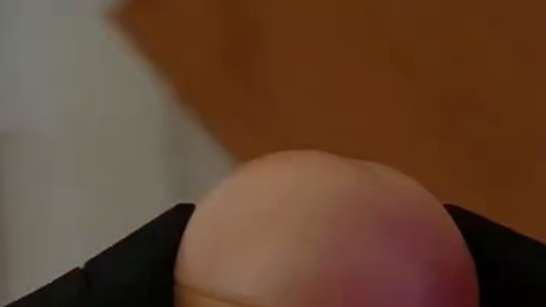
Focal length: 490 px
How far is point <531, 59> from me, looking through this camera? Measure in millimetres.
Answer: 175 millimetres from the camera.
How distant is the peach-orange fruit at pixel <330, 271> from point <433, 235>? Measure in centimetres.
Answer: I get 1.9 centimetres.
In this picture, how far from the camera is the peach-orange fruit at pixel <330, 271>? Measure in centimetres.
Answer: Looks like 7.3 centimetres.
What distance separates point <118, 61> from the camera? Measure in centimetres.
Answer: Looks like 18.4 centimetres.
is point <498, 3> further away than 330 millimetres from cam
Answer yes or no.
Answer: No
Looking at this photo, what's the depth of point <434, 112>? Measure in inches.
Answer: The camera is 7.1 inches from point <434, 112>.
